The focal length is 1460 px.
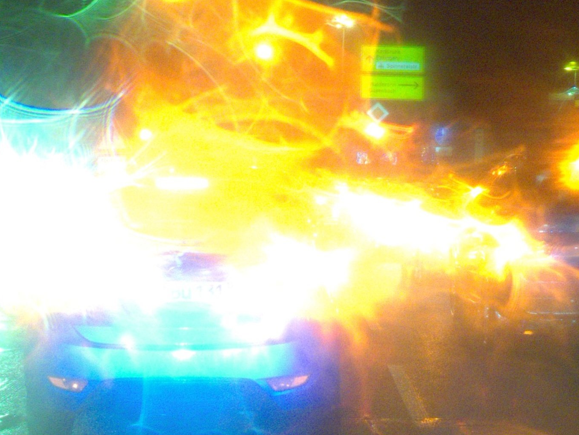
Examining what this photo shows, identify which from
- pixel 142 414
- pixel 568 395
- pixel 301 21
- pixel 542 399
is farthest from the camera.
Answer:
pixel 301 21

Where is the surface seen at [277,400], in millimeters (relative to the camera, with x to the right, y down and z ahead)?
(-60, 957, 7713)

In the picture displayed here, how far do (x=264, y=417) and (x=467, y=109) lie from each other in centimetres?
4127

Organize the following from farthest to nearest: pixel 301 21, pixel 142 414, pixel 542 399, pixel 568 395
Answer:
pixel 301 21, pixel 568 395, pixel 542 399, pixel 142 414

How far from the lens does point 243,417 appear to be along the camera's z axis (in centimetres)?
763

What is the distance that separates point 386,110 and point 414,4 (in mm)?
3868

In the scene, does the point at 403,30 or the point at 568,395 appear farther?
the point at 403,30

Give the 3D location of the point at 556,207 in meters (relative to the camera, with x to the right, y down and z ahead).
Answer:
(2.16, -0.08, 11.85)

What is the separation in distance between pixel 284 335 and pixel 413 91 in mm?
44997

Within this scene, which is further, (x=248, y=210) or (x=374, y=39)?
(x=374, y=39)

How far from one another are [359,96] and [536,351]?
40.8 m

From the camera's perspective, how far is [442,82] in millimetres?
52225

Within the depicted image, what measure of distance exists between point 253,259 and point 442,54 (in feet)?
148

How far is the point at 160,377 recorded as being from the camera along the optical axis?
7.67m

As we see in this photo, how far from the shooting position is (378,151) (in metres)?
52.4

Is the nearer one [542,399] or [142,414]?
[142,414]

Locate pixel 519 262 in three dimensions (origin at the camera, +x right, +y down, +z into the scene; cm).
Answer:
(186, 36, 1180)

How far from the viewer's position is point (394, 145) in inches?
2060

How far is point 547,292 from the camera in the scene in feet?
38.8

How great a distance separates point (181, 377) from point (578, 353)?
5077 mm

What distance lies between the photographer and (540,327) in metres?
12.0

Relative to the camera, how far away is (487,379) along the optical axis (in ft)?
37.9

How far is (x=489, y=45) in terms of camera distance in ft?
171
